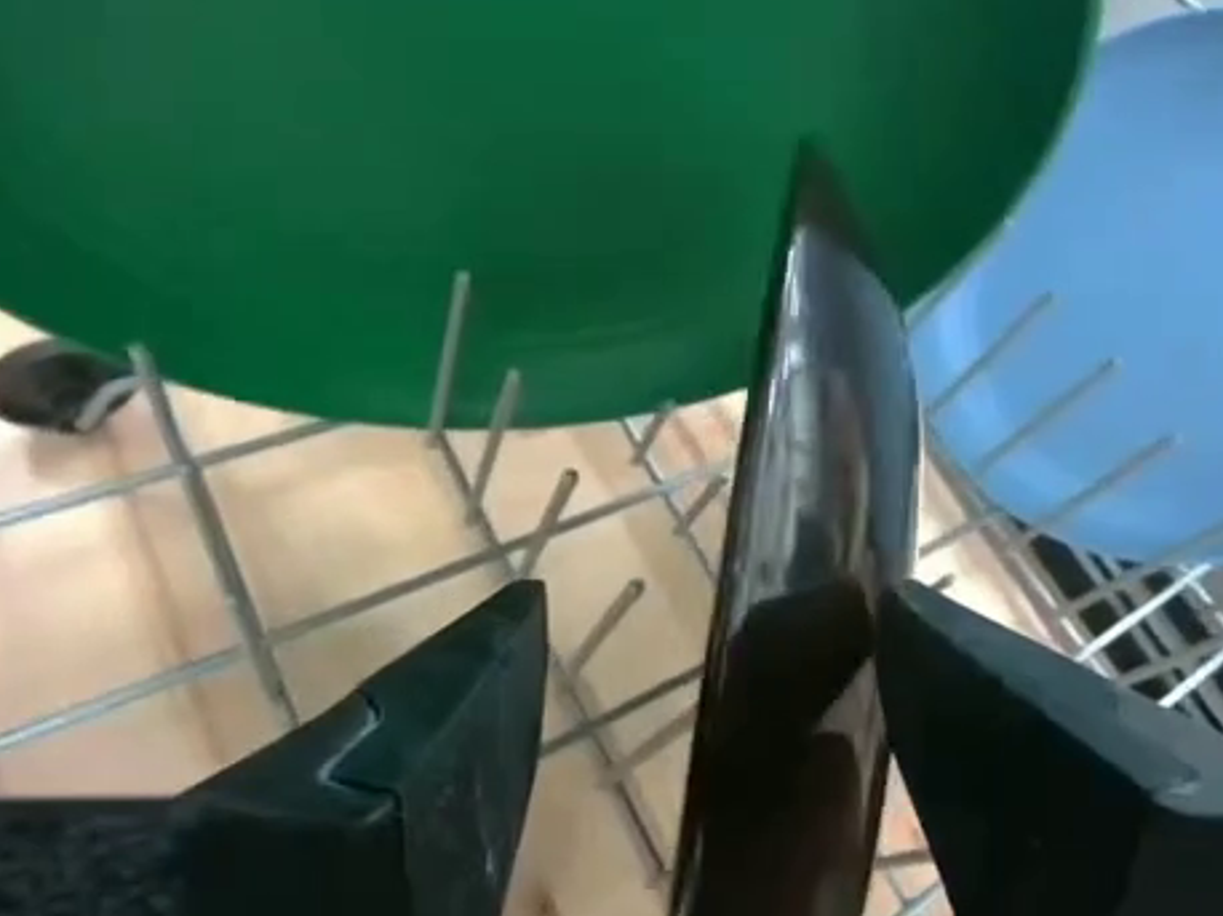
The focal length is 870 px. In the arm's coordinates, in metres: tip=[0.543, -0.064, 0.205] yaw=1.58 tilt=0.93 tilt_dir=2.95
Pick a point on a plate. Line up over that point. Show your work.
Plate: pixel (799, 572)
Spot straight below the gripper: (741, 617)
Offset right in the picture ≈ 0.002 m
Offset up in the picture ≈ -0.001 m
Picture right, in the arm's axes = (cos(yaw), sin(yaw)) = (cos(1.58), sin(1.58)) = (-0.009, 1.000)
Picture up, in the arm's axes = (-sin(yaw), cos(yaw)) = (-1.000, -0.009)
Move = offset right · picture right + offset up · picture up = 0.002 · (-0.009, 1.000) + (-0.001) · (-1.000, -0.009) = (0.001, 0.002) m
Goal = tip + move = (0.543, -0.064) + (0.001, 0.002) = (0.544, -0.062) m
Distance to move = √(0.001² + 0.002²) = 0.002 m
Already lined up (within 0.02 m)? 0.002 < 0.02, so yes
